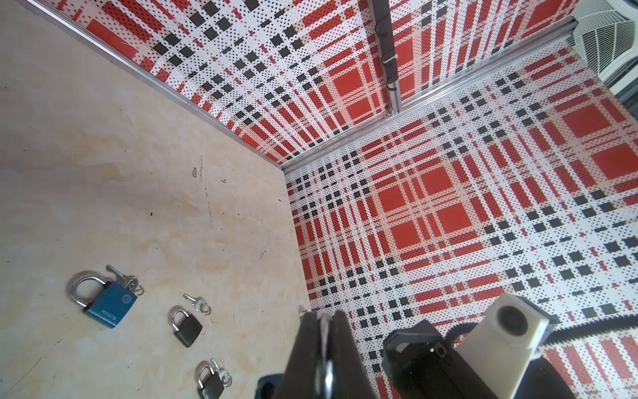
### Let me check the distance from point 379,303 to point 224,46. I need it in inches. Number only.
28.8

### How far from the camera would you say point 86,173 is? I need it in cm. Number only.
29.5

